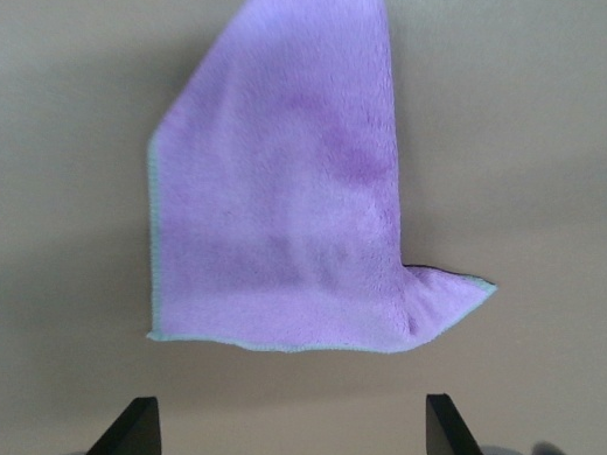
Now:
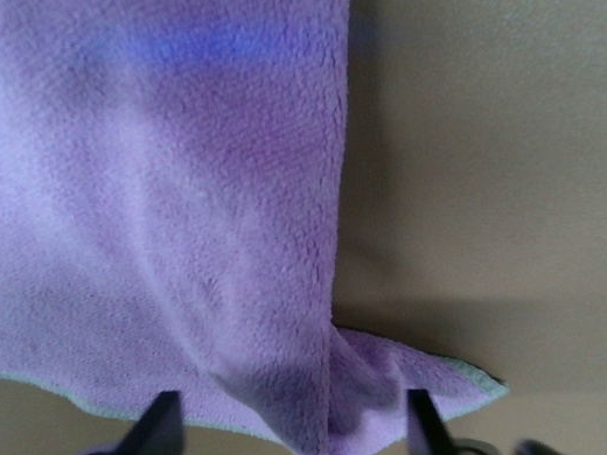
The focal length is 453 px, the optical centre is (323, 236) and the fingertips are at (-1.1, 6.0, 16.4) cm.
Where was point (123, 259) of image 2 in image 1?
[280, 244]
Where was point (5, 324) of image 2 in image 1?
[199, 301]
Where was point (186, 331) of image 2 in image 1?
[319, 279]
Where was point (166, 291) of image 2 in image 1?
[311, 255]
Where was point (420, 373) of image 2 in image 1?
[449, 284]
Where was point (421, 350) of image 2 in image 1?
[448, 271]
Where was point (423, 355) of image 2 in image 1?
[448, 274]
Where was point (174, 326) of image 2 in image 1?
[310, 278]
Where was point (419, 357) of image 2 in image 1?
[447, 275]
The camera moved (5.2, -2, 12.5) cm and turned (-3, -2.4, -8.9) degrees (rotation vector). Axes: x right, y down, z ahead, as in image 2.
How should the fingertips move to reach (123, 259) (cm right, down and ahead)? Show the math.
Same point in image 1: (280, 244)
Lens distortion: small
Without the rotation = (280, 244) rotated by (3, 2.4, 8.9) degrees = (300, 215)
Shift in x = 300 - 123 = 177 px
Pixels from centre = 300 - 323 = -23 px
Depth = (focal length · move right - pixels from centre · move ahead) / shift = (453 · 5.2 - (-23) · 12.5) / 177 = (2355.6 - (-287.5)) / 177 = 2643.1 / 177 = 14.9 cm
Right of the camera = (x - centre x) · depth / focal length = (123 - 323) · 14.9 / 453 = -6.6 cm
Down from the camera = (y - centre y) · depth / focal length = (259 - 236) · 14.9 / 453 = 0.8 cm
Offset = (right, down, depth) - fingertips = (-6.6, 0.8, 14.9) - (-1.1, 6.0, 16.4) = (-5.5, -5.2, -1.5) cm
Between the fingers? no
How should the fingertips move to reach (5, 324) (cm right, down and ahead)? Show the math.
Same point in image 1: (199, 301)
Lens distortion: small
Without the rotation = (199, 301) rotated by (3, 2.4, 8.9) degrees = (213, 258)
Shift in x = 213 - 5 = 208 px
Pixels from centre = 213 - 323 = -110 px
Depth = (focal length · move right - pixels from centre · move ahead) / shift = (453 · 5.2 - (-110) · 12.5) / 208 = (2355.6 - (-1375)) / 208 = 3730.6 / 208 = 17.9 cm
Right of the camera ≈ -12.7 cm
Down from the camera ≈ 3.6 cm
Offset = (right, down, depth) - fingertips = (-12.7, 3.6, 17.9) - (-1.1, 6.0, 16.4) = (-11.6, -2.4, 1.5) cm
Between the fingers? no
